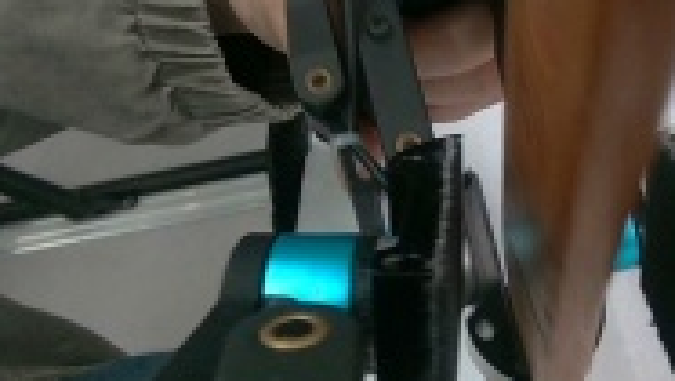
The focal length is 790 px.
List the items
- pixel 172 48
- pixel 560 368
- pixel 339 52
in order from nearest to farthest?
pixel 560 368 → pixel 339 52 → pixel 172 48

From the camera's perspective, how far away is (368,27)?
0.160 meters

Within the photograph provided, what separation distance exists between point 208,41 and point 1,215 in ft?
5.306

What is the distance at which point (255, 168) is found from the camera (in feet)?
5.240

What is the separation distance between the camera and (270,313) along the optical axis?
0.075 m

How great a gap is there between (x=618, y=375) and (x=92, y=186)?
1.539 metres

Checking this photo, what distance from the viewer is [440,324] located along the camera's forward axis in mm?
78

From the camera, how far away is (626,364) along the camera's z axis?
25.1 cm

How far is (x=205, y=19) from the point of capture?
26.1 centimetres

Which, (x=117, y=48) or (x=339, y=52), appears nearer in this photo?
(x=339, y=52)

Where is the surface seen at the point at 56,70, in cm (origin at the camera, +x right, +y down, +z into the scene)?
(-9.3, -4.1, 28.5)

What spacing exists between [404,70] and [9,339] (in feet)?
1.103

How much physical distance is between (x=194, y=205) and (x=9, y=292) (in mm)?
353

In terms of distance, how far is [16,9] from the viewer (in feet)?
0.911

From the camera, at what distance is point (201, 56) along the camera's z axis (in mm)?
266

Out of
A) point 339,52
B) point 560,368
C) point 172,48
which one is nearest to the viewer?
point 560,368

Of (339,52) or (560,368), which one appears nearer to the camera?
(560,368)

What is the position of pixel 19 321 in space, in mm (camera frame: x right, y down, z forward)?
(-160, 67, 441)

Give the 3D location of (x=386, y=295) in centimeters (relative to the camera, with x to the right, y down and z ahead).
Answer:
(0.5, 1.0, 7.9)

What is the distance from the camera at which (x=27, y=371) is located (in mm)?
430

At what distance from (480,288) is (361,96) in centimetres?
4.6

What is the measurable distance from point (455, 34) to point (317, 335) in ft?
0.480

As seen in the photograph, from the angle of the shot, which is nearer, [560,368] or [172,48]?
[560,368]
